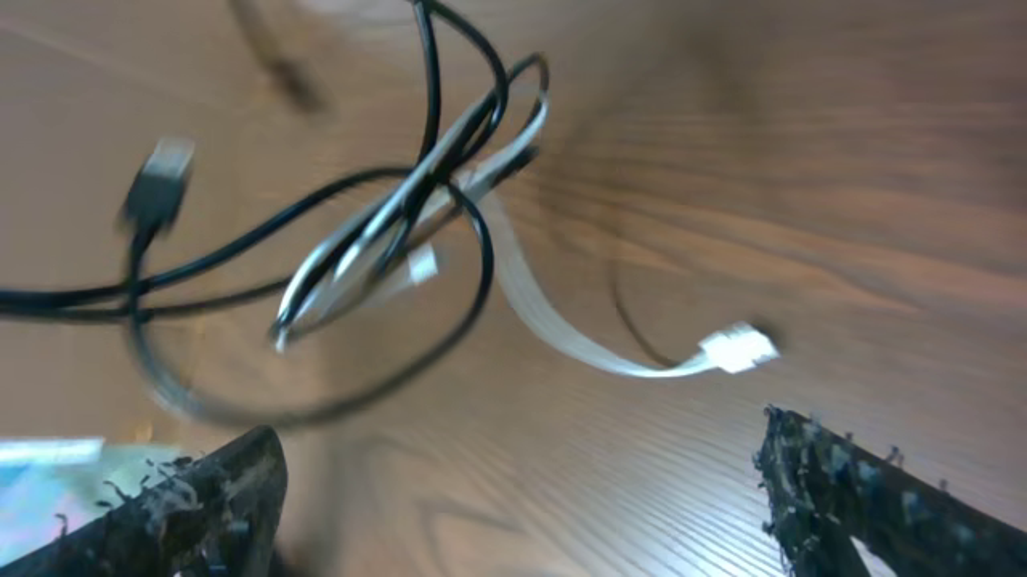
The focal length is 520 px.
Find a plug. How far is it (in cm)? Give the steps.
Pixel: (735, 347)
Endpoints: (709, 361), (766, 337)
Span in the image = sqrt((766 - 709)^2 + (361 - 337)^2) = 62 px
Real span: about 2.9 cm
Depth = focal length * real span / span in the image = 520 * 2.9 / 62 = 24.3 cm
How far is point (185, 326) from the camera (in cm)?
89.5
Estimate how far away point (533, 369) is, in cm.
34.8
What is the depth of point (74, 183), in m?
0.77
